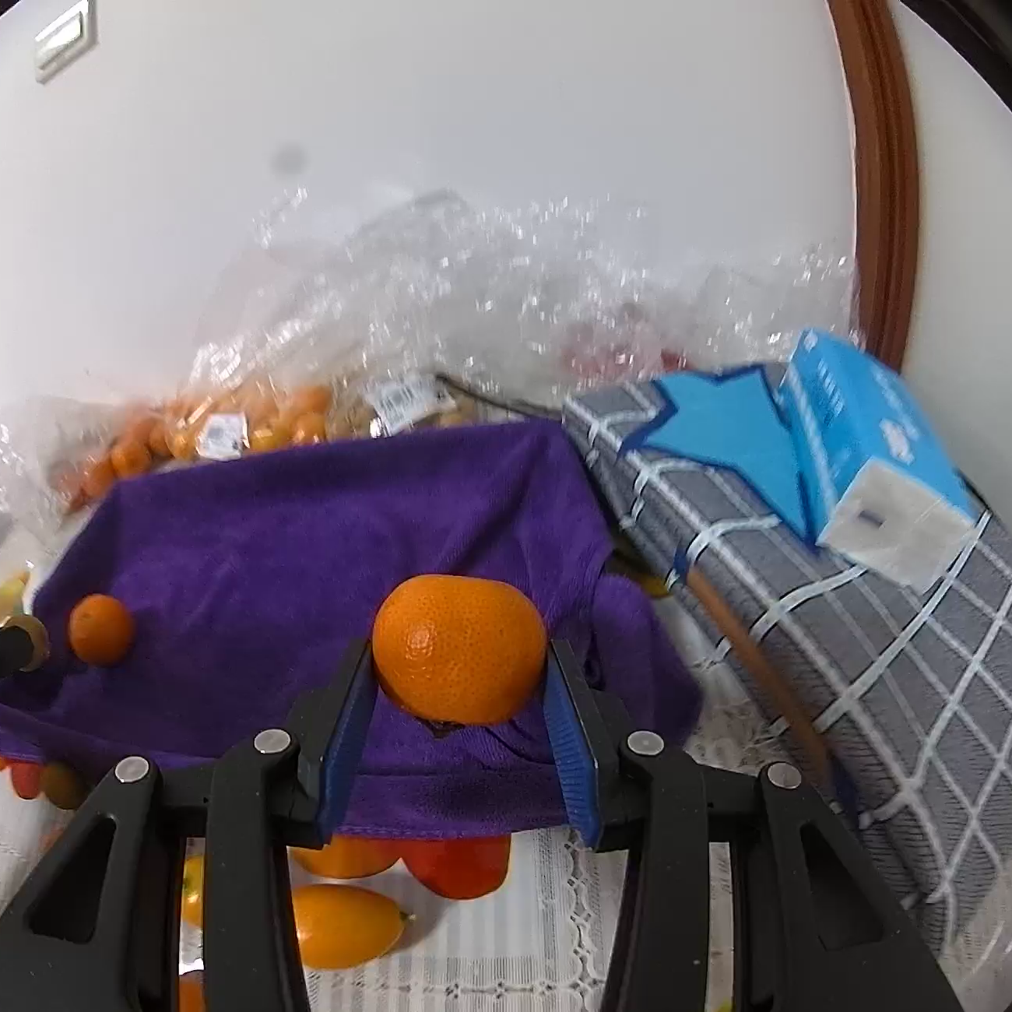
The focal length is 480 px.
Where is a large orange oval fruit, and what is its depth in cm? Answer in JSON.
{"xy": [459, 648], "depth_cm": 10.2}
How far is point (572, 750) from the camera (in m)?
0.08
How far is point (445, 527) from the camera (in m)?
0.25
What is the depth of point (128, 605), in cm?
24.6
